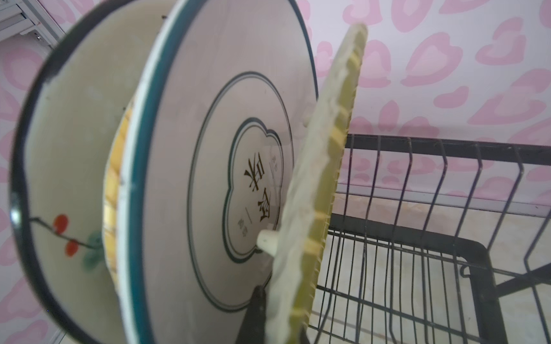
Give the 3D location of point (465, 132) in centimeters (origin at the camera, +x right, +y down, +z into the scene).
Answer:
(28.6, -5.5, 33.3)

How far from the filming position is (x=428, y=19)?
10.00 inches

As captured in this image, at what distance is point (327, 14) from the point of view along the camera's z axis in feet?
0.91

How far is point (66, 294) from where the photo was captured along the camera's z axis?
71 millimetres

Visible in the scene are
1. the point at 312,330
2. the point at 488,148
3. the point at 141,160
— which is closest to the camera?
the point at 141,160

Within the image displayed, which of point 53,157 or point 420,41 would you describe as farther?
point 420,41

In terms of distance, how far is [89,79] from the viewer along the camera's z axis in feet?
0.24

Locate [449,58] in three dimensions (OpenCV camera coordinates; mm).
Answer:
(214, -131, 274)

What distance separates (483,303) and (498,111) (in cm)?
23.4

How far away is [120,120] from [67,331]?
0.07 metres

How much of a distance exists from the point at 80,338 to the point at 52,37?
1.818 feet

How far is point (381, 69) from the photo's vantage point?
30.4cm

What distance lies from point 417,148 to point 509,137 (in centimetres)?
24.5

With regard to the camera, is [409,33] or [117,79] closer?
[117,79]

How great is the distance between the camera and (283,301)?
0.216 feet

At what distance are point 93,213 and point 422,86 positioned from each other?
0.37 metres

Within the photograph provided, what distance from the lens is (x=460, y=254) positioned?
0.30 m

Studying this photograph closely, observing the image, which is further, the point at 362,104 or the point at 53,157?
the point at 362,104

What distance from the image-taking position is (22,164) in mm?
60

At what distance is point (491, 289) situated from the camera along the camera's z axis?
0.26 metres

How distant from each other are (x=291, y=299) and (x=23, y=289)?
63.5cm

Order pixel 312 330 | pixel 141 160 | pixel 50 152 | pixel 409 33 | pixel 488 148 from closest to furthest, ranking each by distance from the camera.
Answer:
pixel 141 160 → pixel 50 152 → pixel 488 148 → pixel 409 33 → pixel 312 330

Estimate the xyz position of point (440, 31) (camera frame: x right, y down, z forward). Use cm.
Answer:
(19.1, -15.3, 25.8)
